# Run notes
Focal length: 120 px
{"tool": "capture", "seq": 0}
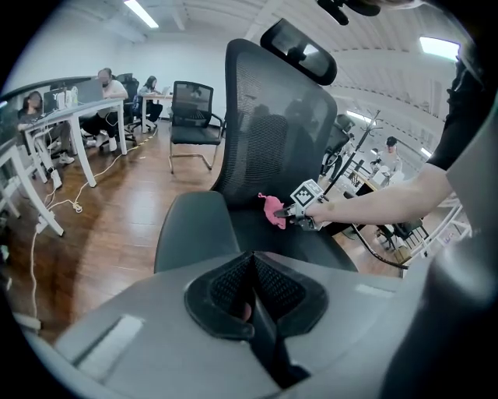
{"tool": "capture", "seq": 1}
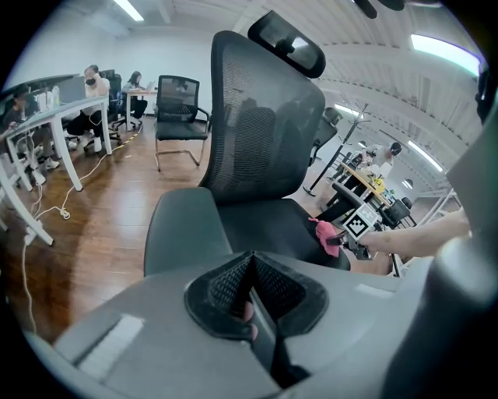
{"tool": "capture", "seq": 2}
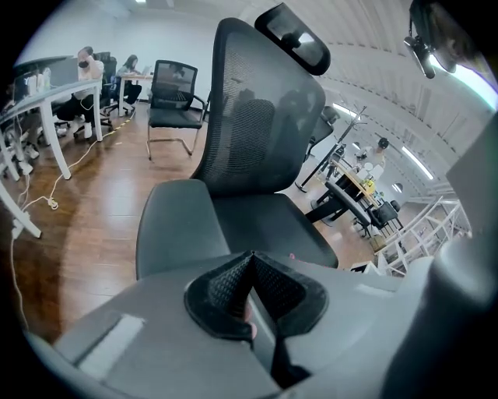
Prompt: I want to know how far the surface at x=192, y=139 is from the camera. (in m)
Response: 1.473

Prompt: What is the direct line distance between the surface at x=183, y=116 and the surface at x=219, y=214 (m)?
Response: 1.128

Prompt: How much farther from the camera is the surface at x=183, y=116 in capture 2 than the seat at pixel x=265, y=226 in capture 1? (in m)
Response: 0.500

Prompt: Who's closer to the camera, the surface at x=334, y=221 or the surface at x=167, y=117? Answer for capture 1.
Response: surface at x=167, y=117

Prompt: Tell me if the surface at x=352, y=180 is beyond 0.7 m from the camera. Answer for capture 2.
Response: Yes.

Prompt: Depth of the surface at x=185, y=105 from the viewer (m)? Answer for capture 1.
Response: 0.993

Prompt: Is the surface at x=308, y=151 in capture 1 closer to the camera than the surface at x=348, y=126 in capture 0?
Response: Yes.

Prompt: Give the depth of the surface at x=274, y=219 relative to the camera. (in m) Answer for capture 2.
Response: 0.441

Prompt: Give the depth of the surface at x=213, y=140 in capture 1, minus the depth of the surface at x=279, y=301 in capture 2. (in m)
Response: 0.211

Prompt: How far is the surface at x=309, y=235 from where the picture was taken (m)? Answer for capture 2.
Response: 0.433

